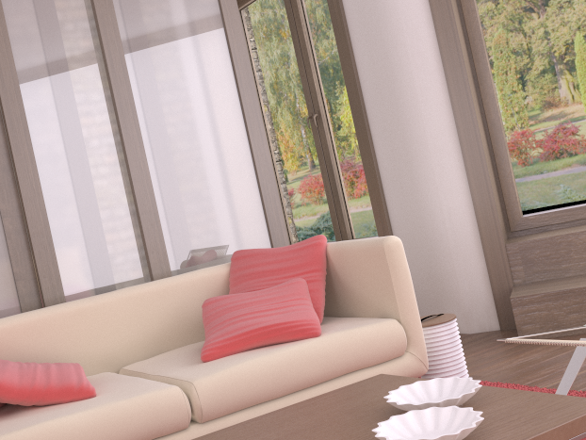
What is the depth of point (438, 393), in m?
2.13
